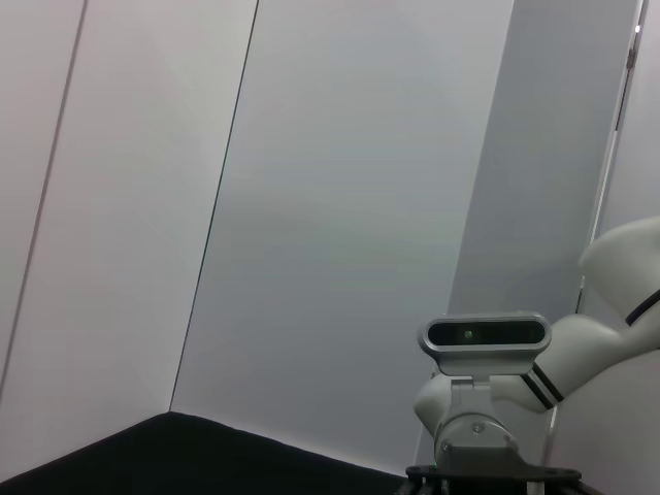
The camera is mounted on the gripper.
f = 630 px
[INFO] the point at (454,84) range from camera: 90.0cm
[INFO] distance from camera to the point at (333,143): 92.4cm
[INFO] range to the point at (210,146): 92.2cm
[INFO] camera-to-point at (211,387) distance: 95.3cm
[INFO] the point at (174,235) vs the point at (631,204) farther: the point at (631,204)
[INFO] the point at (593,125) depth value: 123.6cm
